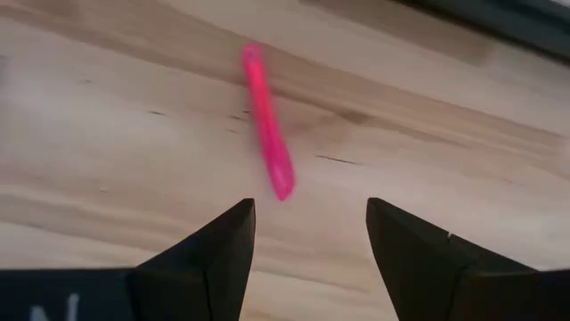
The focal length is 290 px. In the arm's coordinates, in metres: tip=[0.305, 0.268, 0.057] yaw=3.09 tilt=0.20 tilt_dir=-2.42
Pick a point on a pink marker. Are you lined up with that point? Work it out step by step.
Pink marker: at (273, 148)
Spot straight below the gripper: (289, 172)
Gap right in the picture ≈ -0.009 m
Gap up in the picture ≈ 0.015 m
Picture right, in the arm's axes = (cos(yaw), sin(yaw)) = (cos(3.09), sin(3.09)) = (-0.999, 0.052)
Picture up, in the arm's axes = (-sin(yaw), cos(yaw)) = (-0.052, -0.999)
Move = gap right × picture right + gap up × picture up = -0.009 × (-0.999, 0.052) + 0.015 × (-0.052, -0.999) = (0.008, -0.015) m
Target = tip + move = (0.305, 0.268) + (0.008, -0.015) = (0.313, 0.253) m
Length of the move = √(0.008² + (-0.015)²) = 0.017 m
Lined up (within 0.02 m)? 0.017 < 0.02, so yes
